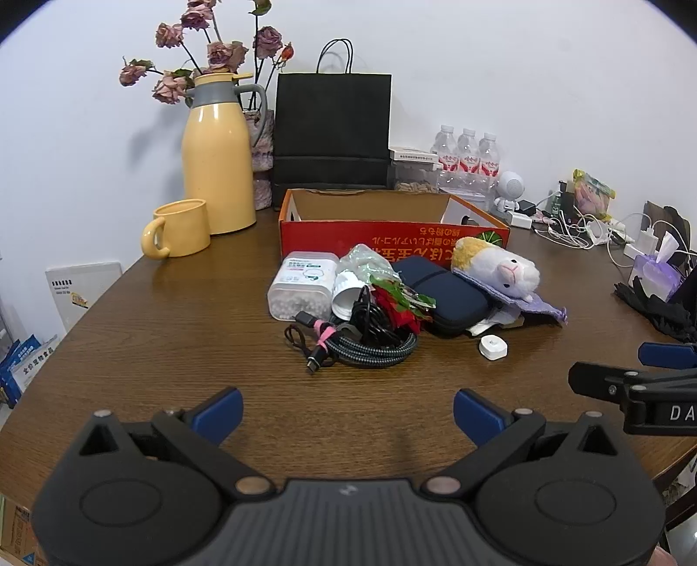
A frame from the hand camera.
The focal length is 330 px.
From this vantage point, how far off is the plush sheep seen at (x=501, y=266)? 31 centimeters
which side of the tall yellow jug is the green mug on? The mug is yellow, not green, and it's to the left of the jug in the photo.
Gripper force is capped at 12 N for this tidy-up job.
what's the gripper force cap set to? 12 N
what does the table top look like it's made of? wood, or a wood-look laminate
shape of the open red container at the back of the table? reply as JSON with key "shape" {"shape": "rectangular"}
